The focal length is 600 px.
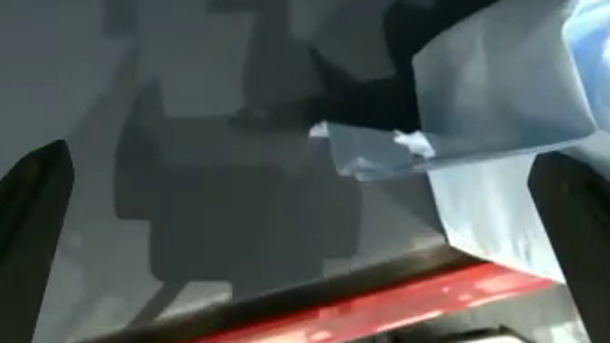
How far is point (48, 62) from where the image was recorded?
209mm

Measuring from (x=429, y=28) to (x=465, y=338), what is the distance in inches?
31.34

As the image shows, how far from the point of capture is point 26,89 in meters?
0.208

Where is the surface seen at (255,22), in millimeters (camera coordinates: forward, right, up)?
(211, -18, 52)

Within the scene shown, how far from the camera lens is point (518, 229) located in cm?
15.8

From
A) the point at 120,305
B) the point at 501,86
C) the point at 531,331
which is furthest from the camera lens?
the point at 531,331

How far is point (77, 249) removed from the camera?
20.2cm

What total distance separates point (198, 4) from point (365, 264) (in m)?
0.108

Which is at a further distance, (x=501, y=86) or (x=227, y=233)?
(x=227, y=233)

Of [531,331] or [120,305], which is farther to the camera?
[531,331]

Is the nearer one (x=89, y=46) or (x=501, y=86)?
(x=501, y=86)

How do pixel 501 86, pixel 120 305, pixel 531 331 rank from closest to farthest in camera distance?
pixel 501 86 < pixel 120 305 < pixel 531 331

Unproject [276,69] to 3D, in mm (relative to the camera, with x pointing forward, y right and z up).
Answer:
(210, -10, 35)

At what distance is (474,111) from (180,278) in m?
0.110

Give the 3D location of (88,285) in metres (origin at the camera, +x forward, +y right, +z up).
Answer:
(0.201, -0.075, -0.039)

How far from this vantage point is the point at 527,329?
95.7cm

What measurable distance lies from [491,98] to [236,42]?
0.310ft

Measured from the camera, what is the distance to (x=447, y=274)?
216mm

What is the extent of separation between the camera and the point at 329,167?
20.8 cm

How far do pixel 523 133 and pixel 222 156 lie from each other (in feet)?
0.341

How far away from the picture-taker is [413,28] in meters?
0.213

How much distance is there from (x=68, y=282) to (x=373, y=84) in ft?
0.412

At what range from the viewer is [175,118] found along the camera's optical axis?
0.209 meters
